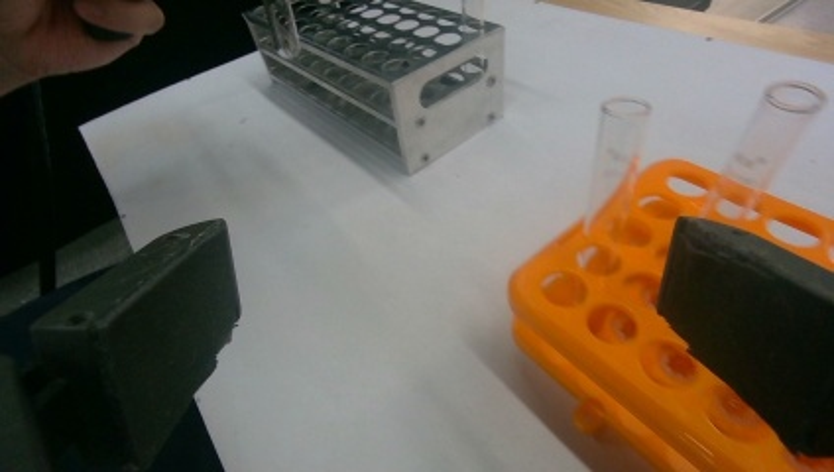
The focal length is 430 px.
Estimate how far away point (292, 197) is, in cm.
32.1
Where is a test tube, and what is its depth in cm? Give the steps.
Location: (791, 103)
Opposite edges: (742, 140), (780, 166)
Apparent size = sqrt((780 - 742)^2 + (166 - 140)^2) = 46 px
Actual size: about 1.5 cm
Depth = focal length * actual size / apparent size = 430 * 1.5 / 46 = 14.0 cm
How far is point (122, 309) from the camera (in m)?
0.06
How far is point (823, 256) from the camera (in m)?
0.17
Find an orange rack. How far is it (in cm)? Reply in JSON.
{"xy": [593, 331], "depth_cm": 16.1}
